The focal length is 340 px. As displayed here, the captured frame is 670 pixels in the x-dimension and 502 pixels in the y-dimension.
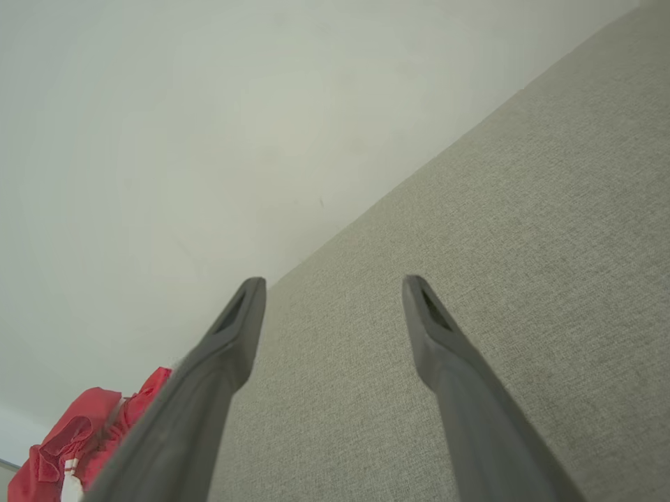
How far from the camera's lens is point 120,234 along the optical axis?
70.6 cm

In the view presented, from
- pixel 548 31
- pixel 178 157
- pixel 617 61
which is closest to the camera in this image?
pixel 617 61

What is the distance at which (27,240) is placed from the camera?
28.30 inches

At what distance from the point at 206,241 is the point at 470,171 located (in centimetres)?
54.6

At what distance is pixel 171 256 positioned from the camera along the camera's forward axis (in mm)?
728

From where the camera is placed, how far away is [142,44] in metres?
0.548

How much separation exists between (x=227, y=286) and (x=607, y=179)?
69.8cm

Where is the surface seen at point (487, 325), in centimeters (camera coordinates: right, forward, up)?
(9.4, 20.2, -4.6)

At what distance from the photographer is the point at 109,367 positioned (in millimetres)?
900

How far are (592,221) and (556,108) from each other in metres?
0.168

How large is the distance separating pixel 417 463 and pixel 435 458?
0.036 feet

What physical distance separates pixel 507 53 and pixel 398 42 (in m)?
0.171

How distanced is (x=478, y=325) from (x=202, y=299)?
2.292 ft

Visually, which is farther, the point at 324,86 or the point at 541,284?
the point at 324,86

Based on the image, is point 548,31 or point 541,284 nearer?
point 541,284

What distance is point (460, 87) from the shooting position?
564 mm

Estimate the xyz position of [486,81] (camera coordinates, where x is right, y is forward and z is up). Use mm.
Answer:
(246, 558, 275)

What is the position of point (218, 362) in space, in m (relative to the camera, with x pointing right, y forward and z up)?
(-0.027, 0.079, -0.026)

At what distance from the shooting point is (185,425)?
0.206ft

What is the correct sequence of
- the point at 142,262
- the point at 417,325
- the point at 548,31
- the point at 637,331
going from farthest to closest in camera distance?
the point at 142,262, the point at 548,31, the point at 637,331, the point at 417,325

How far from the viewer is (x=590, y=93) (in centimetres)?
29.5

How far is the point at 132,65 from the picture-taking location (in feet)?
1.845

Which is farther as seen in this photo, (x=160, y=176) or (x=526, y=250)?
(x=160, y=176)
